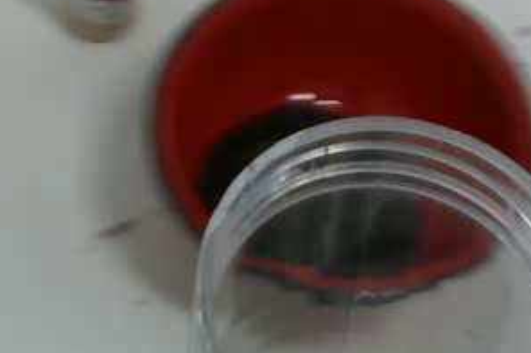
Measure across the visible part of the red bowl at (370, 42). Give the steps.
True size ≈ 14.4 cm
Opposite edges: (156, 117), (505, 53)
Apparent size = √((505 - 156)² + (117 - 53)²) = 355 px
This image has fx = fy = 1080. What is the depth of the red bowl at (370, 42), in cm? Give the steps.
Distance = focal length × true size / apparent size = 1080 × 14.4 / 355 = 43.8 cm
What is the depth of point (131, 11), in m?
0.50
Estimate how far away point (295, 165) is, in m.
0.18
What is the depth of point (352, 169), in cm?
18.7
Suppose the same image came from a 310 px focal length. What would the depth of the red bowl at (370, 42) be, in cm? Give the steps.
Distance = focal length × true size / apparent size = 310 × 14.4 / 355 = 12.6 cm
